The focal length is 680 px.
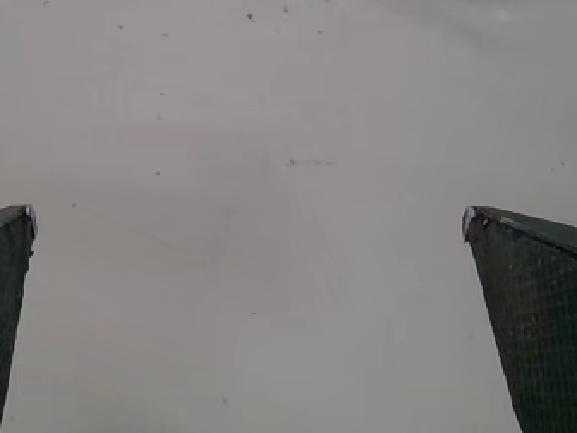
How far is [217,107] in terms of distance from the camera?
0.174m

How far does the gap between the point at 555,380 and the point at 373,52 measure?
136 mm

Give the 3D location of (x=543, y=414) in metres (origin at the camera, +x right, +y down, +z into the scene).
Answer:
(0.030, 0.024, 0.088)

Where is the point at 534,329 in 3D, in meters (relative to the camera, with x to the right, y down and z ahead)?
(0.030, 0.014, 0.090)

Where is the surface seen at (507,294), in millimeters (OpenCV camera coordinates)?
(29, 10, 97)

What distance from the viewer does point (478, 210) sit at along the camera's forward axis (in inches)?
4.26

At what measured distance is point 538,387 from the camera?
0.090 m

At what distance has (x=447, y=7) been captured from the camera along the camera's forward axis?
226 millimetres

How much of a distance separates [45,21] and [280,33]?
0.219 feet

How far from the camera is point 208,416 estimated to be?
0.123 meters

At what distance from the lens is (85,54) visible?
0.169m

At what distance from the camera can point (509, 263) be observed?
0.317 ft

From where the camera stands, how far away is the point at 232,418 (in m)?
0.125

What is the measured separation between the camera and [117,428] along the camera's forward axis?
108 mm
